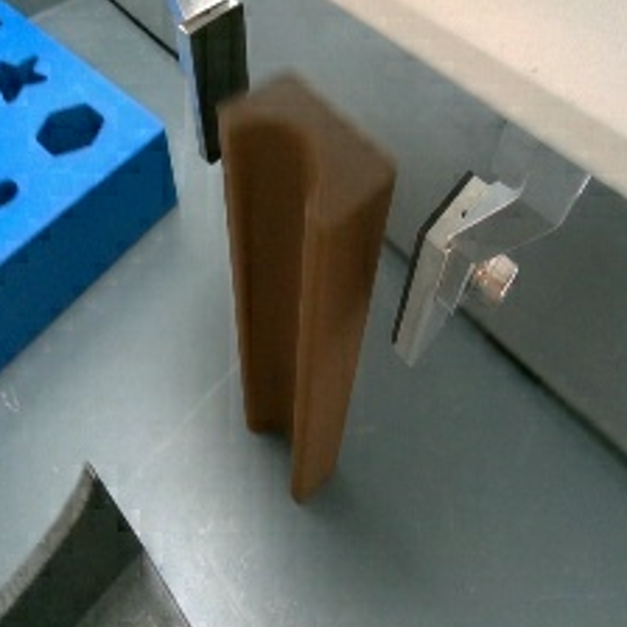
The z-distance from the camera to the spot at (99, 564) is 17.8 cm.
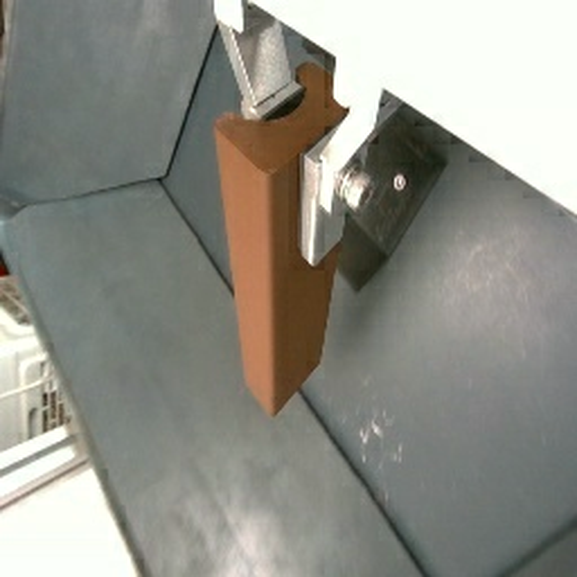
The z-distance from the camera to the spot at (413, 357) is 32.1 cm.
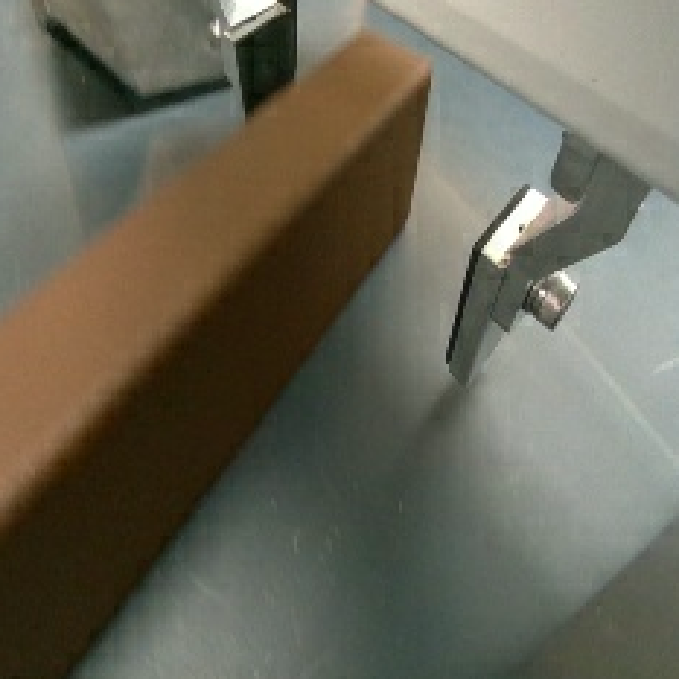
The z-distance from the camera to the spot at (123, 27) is 22.3 cm.
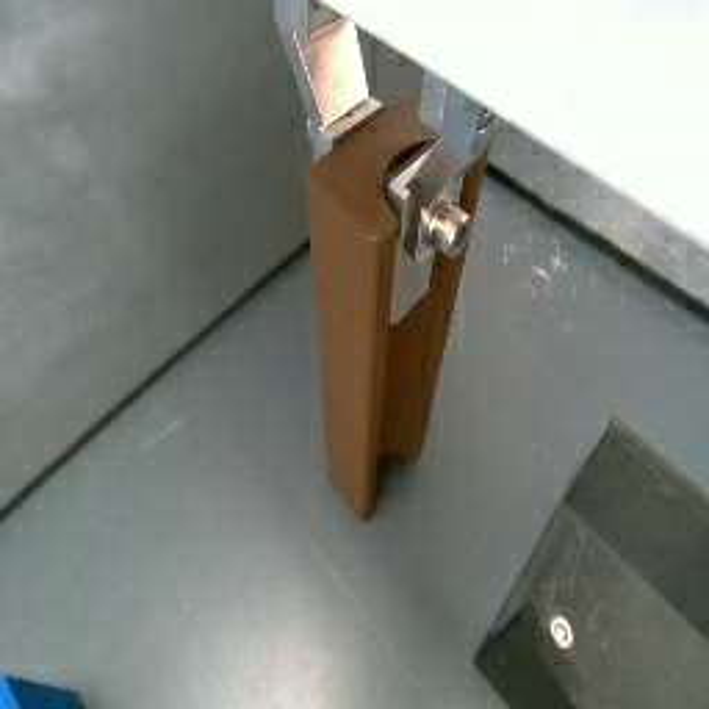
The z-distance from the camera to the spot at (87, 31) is 23.8 cm.
